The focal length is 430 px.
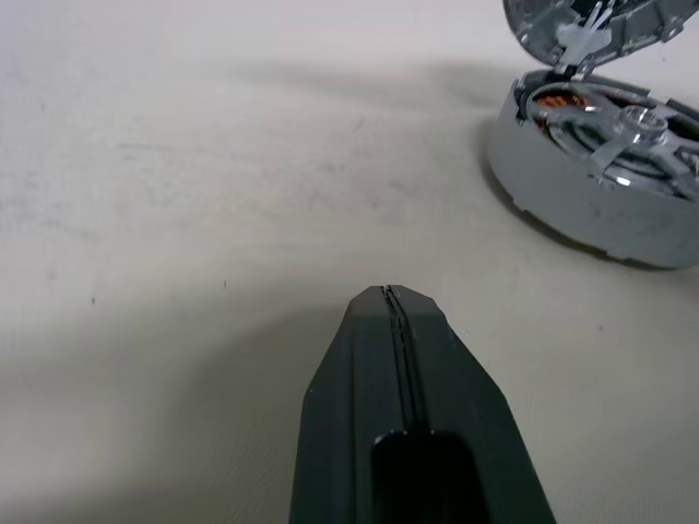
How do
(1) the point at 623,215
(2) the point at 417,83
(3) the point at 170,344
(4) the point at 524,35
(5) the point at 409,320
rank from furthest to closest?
(2) the point at 417,83 > (4) the point at 524,35 > (1) the point at 623,215 > (3) the point at 170,344 > (5) the point at 409,320

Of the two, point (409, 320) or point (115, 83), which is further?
point (115, 83)

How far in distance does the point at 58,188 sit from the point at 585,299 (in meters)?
0.16

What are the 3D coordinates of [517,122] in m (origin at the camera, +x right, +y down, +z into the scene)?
(0.059, -0.049, 0.151)

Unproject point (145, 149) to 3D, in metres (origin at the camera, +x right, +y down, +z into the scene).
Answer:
(-0.069, -0.038, 0.146)

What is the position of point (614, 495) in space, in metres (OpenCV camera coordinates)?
(0.055, 0.048, 0.087)

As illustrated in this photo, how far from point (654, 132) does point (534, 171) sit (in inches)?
1.62

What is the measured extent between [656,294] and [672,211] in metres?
0.03

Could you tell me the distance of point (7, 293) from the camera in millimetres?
100

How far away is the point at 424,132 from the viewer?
183 millimetres

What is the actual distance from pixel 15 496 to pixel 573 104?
19.0 cm

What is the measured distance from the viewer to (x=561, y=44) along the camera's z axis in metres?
0.17

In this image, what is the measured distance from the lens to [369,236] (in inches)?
5.21

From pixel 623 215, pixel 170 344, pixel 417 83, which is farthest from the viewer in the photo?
pixel 417 83

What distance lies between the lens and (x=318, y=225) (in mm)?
132

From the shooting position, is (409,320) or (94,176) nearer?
(409,320)

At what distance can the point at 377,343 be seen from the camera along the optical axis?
0.07m

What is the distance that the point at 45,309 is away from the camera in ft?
0.32

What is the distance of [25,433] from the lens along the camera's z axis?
80mm

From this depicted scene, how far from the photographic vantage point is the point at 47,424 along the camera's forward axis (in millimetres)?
82

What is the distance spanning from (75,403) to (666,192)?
163 millimetres

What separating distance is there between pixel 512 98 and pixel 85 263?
0.494 feet

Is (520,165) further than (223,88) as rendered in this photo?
No
